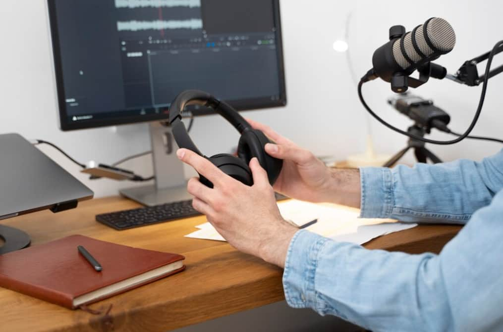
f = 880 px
point-to-point distance the microphone at (413, 55)–the black headphones at (244, 146): 0.3 m.
proximity winner the black keyboard vs the microphone at (413, 55): The microphone.
size winner the microphone at (413, 55) or the black headphones: The black headphones.
